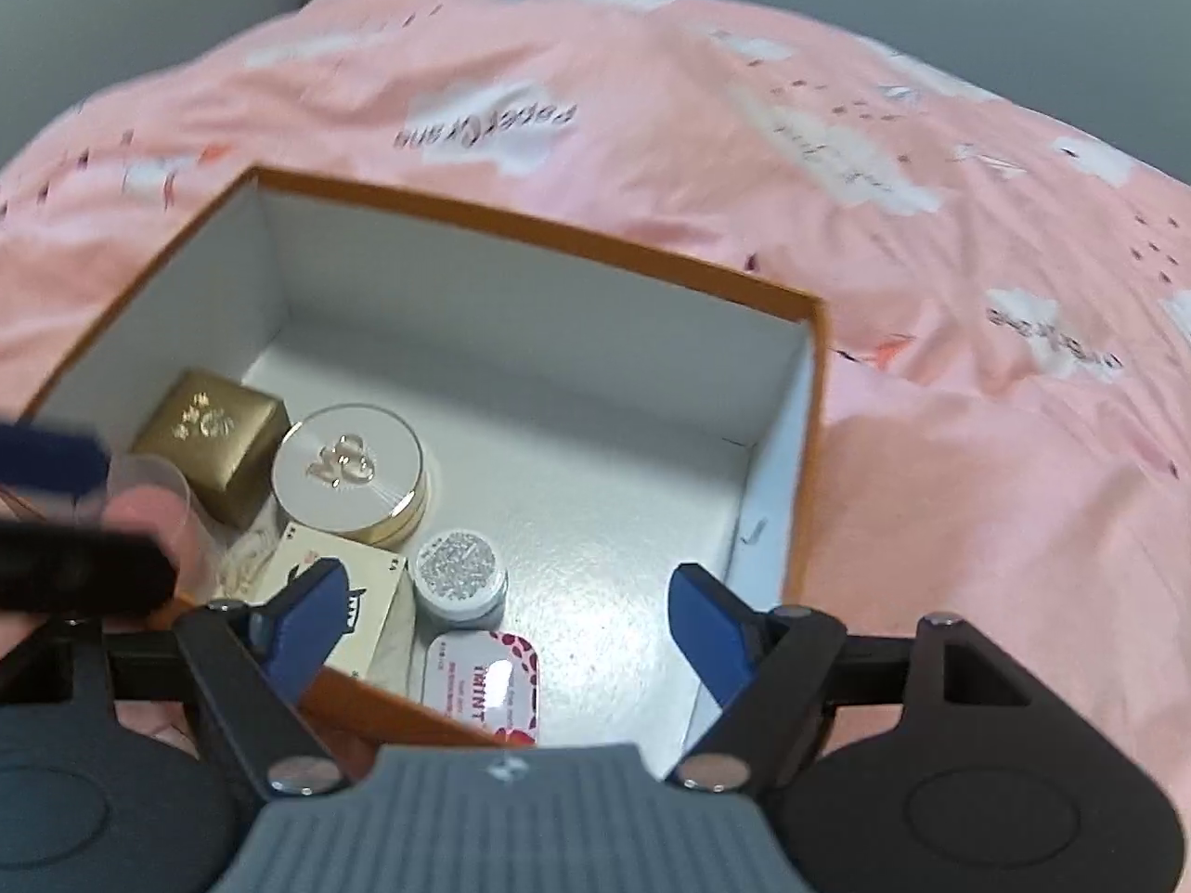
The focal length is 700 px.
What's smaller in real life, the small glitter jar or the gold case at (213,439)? the small glitter jar
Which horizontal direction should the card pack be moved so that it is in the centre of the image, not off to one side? right
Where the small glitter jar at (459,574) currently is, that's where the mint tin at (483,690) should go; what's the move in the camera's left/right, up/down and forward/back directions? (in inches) 0.4 inches to the left, 1.8 inches up, 0.9 inches forward
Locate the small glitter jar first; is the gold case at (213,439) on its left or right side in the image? left
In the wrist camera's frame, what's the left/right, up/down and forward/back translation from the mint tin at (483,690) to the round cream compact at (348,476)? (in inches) 2.6 inches to the left, 3.3 inches up, 2.1 inches forward
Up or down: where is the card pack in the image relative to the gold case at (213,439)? down
